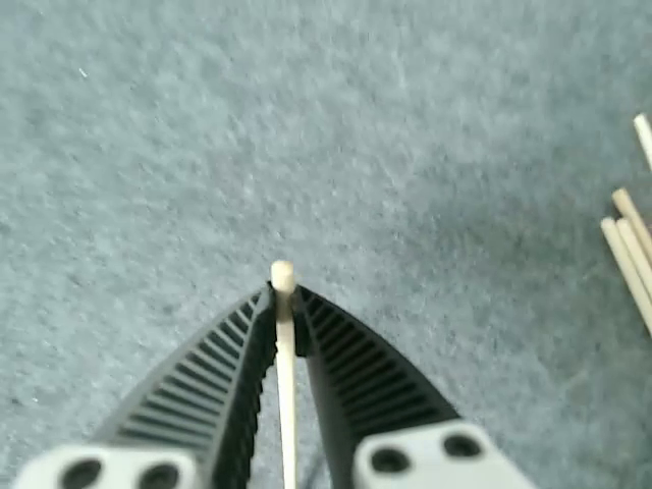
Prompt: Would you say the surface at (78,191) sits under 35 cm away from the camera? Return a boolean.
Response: True

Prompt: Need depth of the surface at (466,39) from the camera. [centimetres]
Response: 22.8 cm.

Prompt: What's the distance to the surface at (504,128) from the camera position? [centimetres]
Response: 22.5 cm.

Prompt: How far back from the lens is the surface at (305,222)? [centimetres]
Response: 24.0 cm.

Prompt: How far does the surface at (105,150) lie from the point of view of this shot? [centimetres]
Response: 25.9 cm.

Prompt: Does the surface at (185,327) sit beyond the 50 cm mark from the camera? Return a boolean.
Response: False

